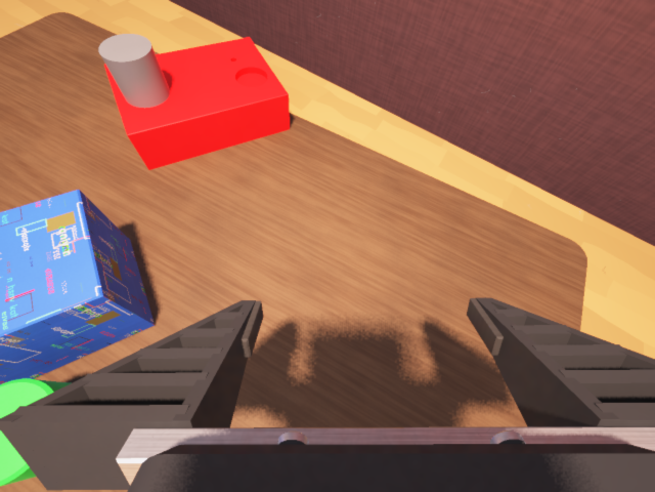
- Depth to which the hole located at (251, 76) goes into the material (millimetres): 5
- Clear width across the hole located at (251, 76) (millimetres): 26
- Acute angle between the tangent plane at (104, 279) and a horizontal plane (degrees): 90
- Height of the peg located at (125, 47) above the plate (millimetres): 33
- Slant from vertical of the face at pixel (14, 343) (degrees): 0
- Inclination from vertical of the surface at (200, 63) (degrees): 90
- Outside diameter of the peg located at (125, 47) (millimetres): 32
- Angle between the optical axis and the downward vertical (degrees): 28
